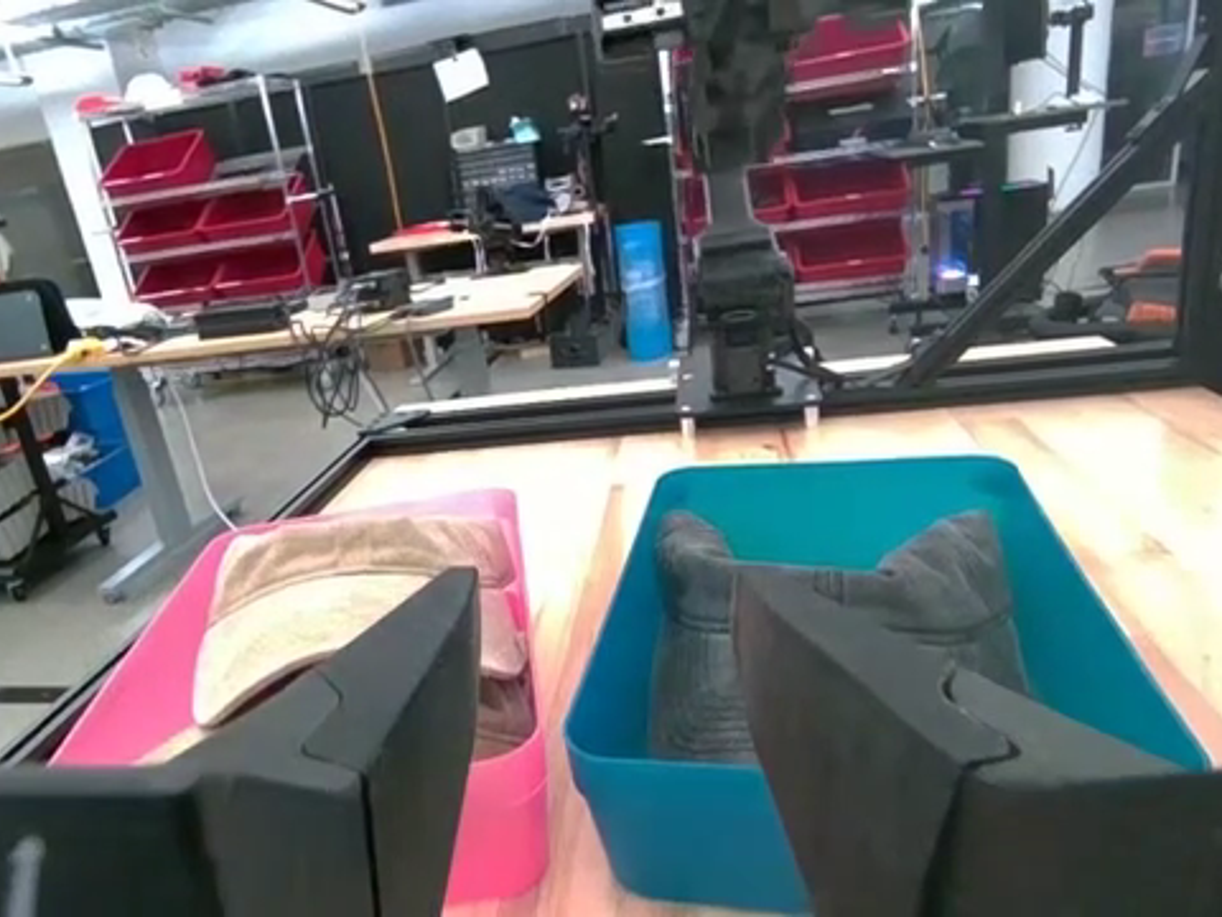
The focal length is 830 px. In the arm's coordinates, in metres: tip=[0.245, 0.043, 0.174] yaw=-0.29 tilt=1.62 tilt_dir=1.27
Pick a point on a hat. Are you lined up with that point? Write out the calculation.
Hat: pixel (316, 576)
Going straight down, the gripper lands: below the image
Gap right in the image ≈ -0.129 m
Gap up in the image ≈ 0.259 m
Image right, in the arm's axes = (cos(yaw), sin(yaw)) = (cos(-0.29), sin(-0.29)) = (0.958, -0.286)
Image up, in the arm's axes = (-sin(yaw), cos(yaw)) = (0.286, 0.958)
Move = gap right × image right + gap up × image up = -0.129 × (0.958, -0.286) + 0.259 × (0.286, 0.958) = (-0.050, 0.285) m
New position = tip + move = (0.245, 0.043) + (-0.050, 0.285) = (0.195, 0.328) m
Distance to move = √((-0.050)² + 0.285²) = 0.289 m
Lined up (within 0.02 m)? 0.289 ≥ 0.02, so no
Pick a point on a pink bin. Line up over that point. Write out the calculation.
Pink bin: pixel (136, 714)
Going straight down, the gripper lands: below the image
Gap right in the image ≈ -0.215 m
Gap up in the image ≈ 0.225 m
Image right, in the arm's axes = (cos(yaw), sin(yaw)) = (cos(-0.29), sin(-0.29)) = (0.958, -0.286)
Image up, in the arm's axes = (-sin(yaw), cos(yaw)) = (0.286, 0.958)
Move = gap right × image right + gap up × image up = -0.215 × (0.958, -0.286) + 0.225 × (0.286, 0.958) = (-0.142, 0.277) m
New position = tip + move = (0.245, 0.043) + (-0.142, 0.277) = (0.103, 0.320) m
Distance to move = √((-0.142)² + 0.277²) = 0.311 m
Lined up to begin with (within 0.02 m)? 0.311 ≥ 0.02, so no
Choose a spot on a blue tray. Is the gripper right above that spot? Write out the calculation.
Blue tray: pixel (686, 816)
Going straight down, the gripper lands: below the image
Gap right in the image ≈ 0.020 m
Gap up in the image ≈ 0.130 m
Image right, in the arm's axes = (cos(yaw), sin(yaw)) = (cos(-0.29), sin(-0.29)) = (0.958, -0.286)
Image up, in the arm's axes = (-sin(yaw), cos(yaw)) = (0.286, 0.958)
Move = gap right × image right + gap up × image up = 0.020 × (0.958, -0.286) + 0.130 × (0.286, 0.958) = (0.056, 0.119) m
New position = tip + move = (0.245, 0.043) + (0.056, 0.119) = (0.301, 0.162) m
Distance to move = √(0.056² + 0.119²) = 0.132 m
Lined up (within 0.02 m)? 0.132 ≥ 0.02, so no
